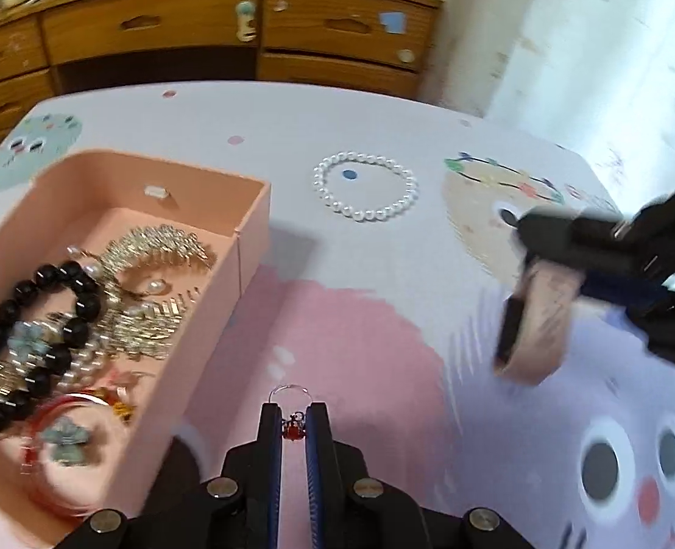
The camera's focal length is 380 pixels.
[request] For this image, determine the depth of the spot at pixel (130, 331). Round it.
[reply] Around 6 in.
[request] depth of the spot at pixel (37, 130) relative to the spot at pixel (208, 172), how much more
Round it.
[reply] Around 3 in.
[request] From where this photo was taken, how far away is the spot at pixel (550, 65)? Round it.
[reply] Around 15 in.
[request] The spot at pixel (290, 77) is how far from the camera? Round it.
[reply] Around 28 in.
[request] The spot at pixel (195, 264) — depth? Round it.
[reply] Around 7 in.
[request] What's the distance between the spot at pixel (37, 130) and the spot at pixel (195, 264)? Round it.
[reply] Around 10 in.
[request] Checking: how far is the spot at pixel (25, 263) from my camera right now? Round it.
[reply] Around 6 in.
